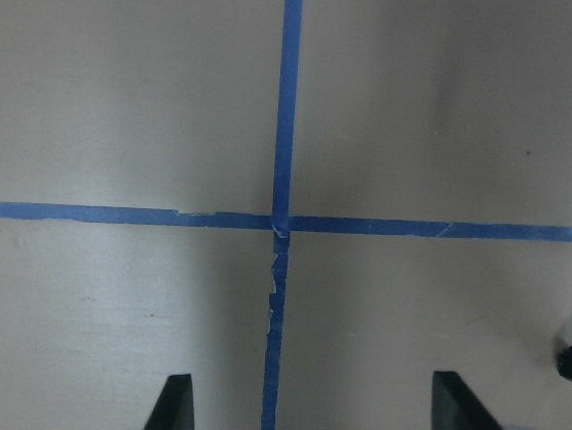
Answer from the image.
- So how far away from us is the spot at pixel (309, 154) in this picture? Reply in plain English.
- The camera sees the spot at pixel (309, 154) at a depth of 11.2in.
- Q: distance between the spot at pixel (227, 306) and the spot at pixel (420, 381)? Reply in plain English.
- A string stretched from the spot at pixel (227, 306) to the spot at pixel (420, 381) would measure 5.6in.
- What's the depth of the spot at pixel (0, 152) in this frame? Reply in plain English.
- The distance from the camera to the spot at pixel (0, 152) is 10.7in.
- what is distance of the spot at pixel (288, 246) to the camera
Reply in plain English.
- From where the picture was taken, the spot at pixel (288, 246) is about 11.7in away.
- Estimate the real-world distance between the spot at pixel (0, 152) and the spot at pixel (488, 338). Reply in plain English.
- The segment joining the spot at pixel (0, 152) and the spot at pixel (488, 338) has a length of 13.0in.
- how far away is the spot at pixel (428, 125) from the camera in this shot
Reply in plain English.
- The spot at pixel (428, 125) sits 11.3in from the camera.
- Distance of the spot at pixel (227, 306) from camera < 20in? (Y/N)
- Y
